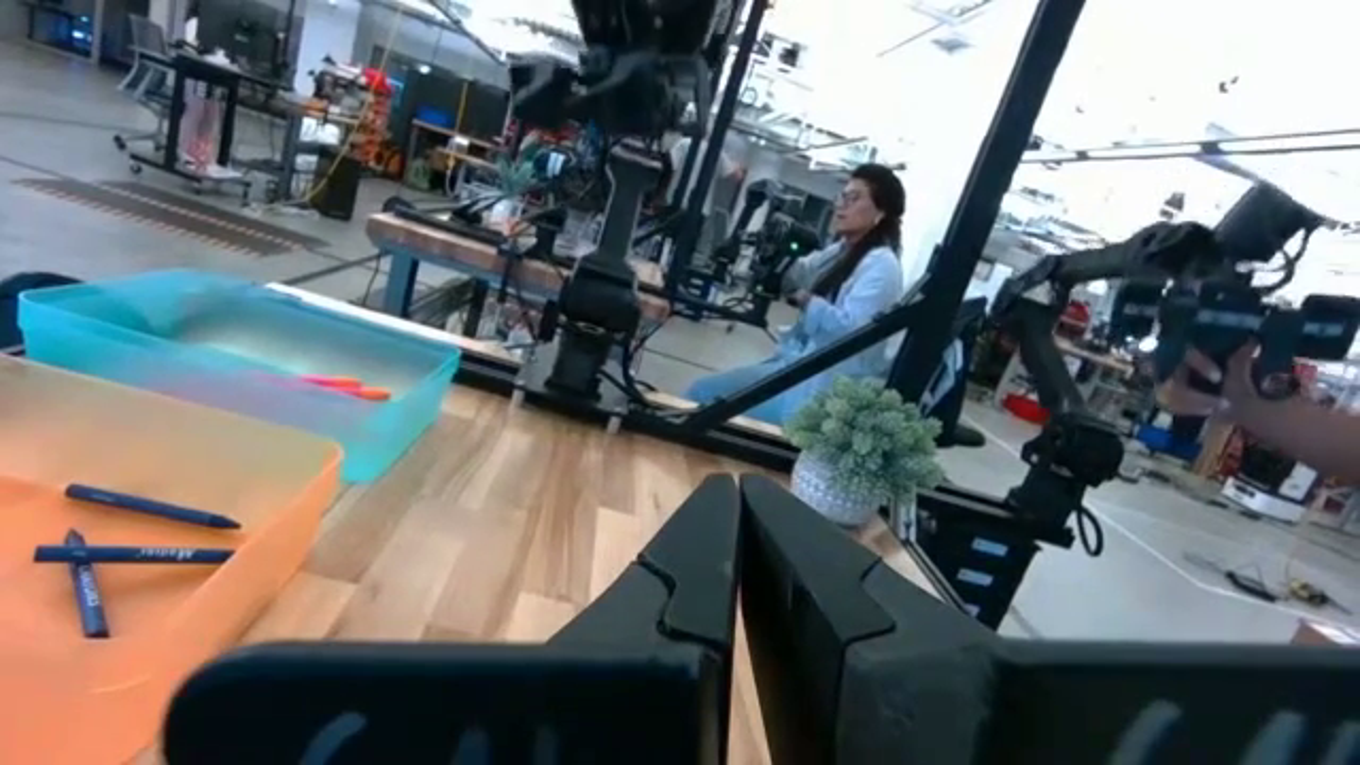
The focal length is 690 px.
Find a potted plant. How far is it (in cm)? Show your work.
Location: (863, 434)
Edges: (802, 409), (914, 497)
Apparent size = √((914 - 802)² + (497 - 409)²) = 142 px
True size ≈ 13.7 cm
Distance from the camera = focal length × true size / apparent size = 690 × 13.7 / 142 = 66.6 cm
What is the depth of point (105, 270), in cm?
285.3
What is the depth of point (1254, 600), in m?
3.910
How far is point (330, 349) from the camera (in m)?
0.661
